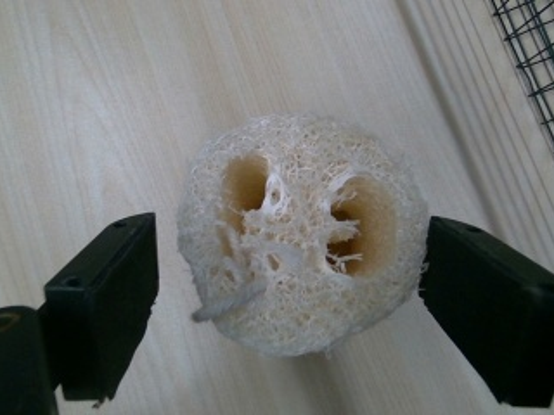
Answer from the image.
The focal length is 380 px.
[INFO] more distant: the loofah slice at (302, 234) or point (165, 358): point (165, 358)
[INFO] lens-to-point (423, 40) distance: 17.4 centimeters
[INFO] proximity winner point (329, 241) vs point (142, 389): point (329, 241)
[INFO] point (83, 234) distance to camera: 16.8 centimeters
